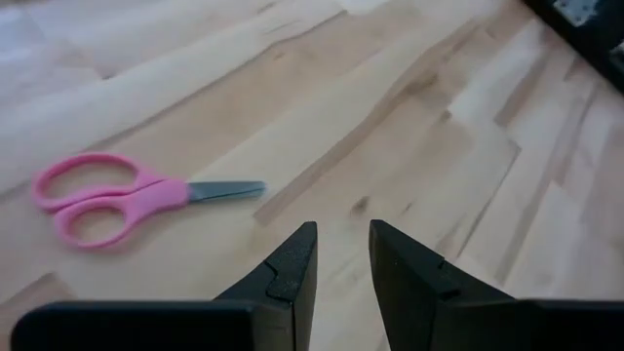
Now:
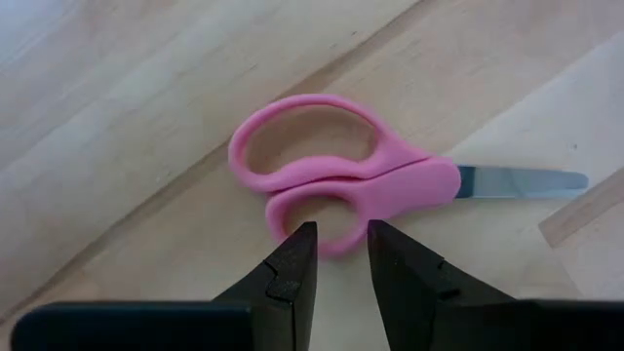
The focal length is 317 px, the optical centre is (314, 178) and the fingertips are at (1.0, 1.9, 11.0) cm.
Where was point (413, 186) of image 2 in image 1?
[159, 194]
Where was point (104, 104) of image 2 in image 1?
out of view
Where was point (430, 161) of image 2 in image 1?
[168, 180]
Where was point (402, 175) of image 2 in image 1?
[151, 189]
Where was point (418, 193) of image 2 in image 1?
[162, 198]
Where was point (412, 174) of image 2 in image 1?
[157, 187]
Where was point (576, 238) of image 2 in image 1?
[279, 219]
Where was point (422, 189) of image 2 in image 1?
[165, 195]
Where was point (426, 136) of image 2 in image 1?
[171, 171]
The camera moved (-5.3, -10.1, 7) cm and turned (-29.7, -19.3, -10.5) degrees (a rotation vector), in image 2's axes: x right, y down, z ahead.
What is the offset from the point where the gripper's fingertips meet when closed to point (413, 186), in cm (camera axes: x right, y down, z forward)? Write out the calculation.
Same point in image 1: (159, 194)
Lens distortion: small
Without the rotation = (159, 194) rotated by (29.7, 19.3, 10.5) degrees = (282, 4)
Shift in y = 4 − 186 = -182 px
Pixels from centre = 4 − 178 = -174 px
Depth = (focal length × move down − pixels from centre × move ahead) / shift = (317 × (-10.1) − (-174) × 7) / (-182) = (-3201.7 − (-1218)) / (-182) = -1983.7 / (-182) = 10.9 cm
Right of the camera = (x − centre x) × depth / focal length = (413 − 314) × 10.9 / 317 = 3.4 cm
Down from the camera = (y − centre y) × depth / focal length = (186 − 178) × 10.9 / 317 = 0.3 cm
From the fingertips = (right, down, depth) − fingertips = (3.4, 0.3, 10.9) − (1.0, 1.9, 11.0) = (2.4, -1.6, -0.1) cm
Between the fingers? maybe
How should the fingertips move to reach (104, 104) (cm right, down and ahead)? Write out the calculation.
Same point in image 1: out of view, so can't triangulate
Depth ≈ 10.3 cm
Right of the camera = (x − centre x) × depth / focal length = (104 − 314) × 10.3 / 317 = -6.8 cm
Down from the camera = (y − centre y) × depth / focal length = (104 − 178) × 10.3 / 317 = -2.4 cm
From the fingertips = (right, down, depth) − fingertips = (-6.8, -2.4, 10.3) − (1.0, 1.9, 11.0) = (-7.8, -4.3, -0.7) cm
Between the fingers? no
